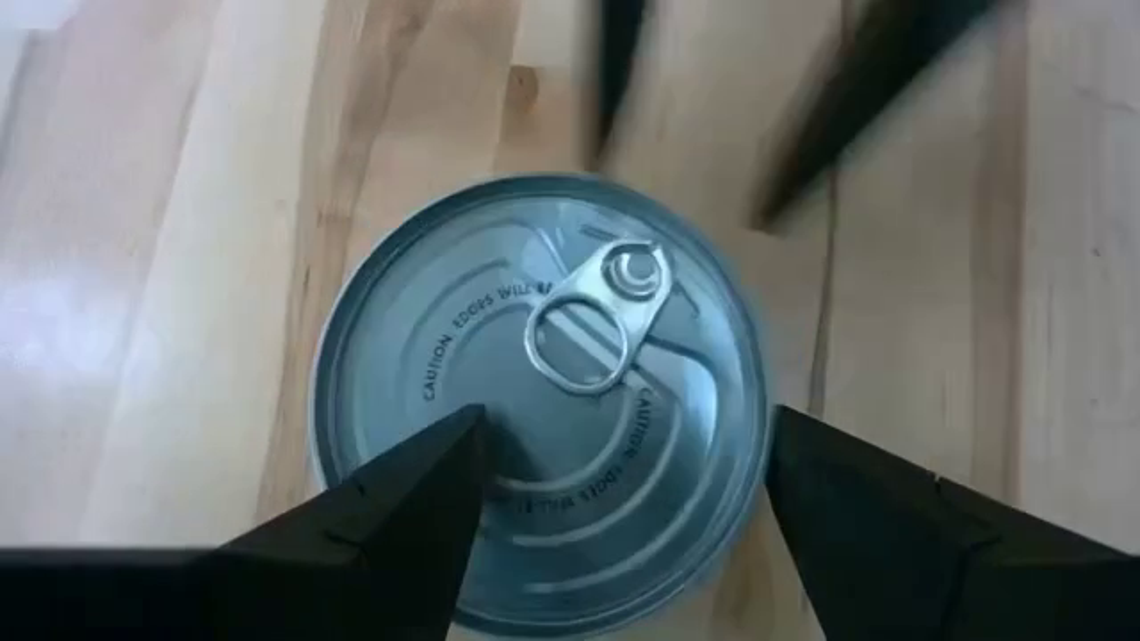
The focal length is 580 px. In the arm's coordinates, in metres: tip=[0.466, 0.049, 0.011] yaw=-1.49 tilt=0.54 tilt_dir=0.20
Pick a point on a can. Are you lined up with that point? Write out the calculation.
Can: pixel (542, 401)
Going straight down, the gripper lands at: (628, 426)
Error right in the picture ≈ -0.016 m
Error up in the picture ≈ 0.004 m
Picture right, in the arm's axes = (cos(yaw), sin(yaw)) = (cos(-1.49), sin(-1.49)) = (0.081, -0.997)
Picture up, in the arm's axes = (-sin(yaw), cos(yaw)) = (0.997, 0.081)
Move = error right × picture right + error up × picture up = -0.016 × (0.081, -0.997) + 0.004 × (0.997, 0.081) = (0.003, 0.016) m
New position = tip + move = (0.466, 0.049) + (0.003, 0.016) = (0.469, 0.065) m
Distance to move = √(0.003² + 0.016²) = 0.016 m
Lined up (within 0.02 m)? 0.016 < 0.02, so yes
